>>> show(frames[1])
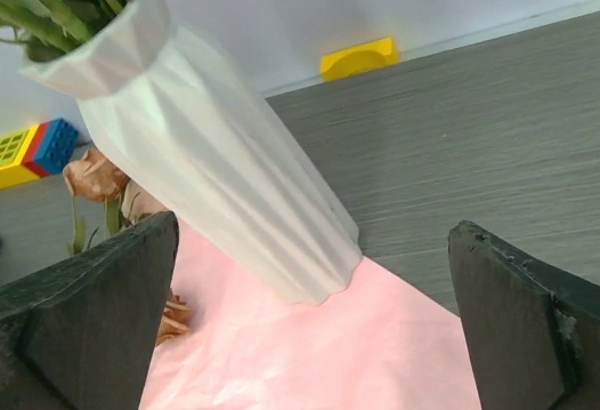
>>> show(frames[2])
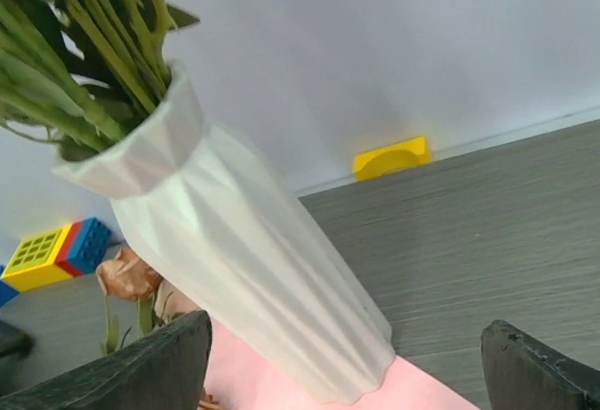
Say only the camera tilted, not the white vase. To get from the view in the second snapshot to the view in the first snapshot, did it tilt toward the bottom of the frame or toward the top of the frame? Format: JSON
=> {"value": "toward the bottom of the frame"}
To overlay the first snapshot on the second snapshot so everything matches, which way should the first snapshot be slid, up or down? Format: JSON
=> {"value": "down"}
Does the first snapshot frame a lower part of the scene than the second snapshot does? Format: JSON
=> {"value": "yes"}
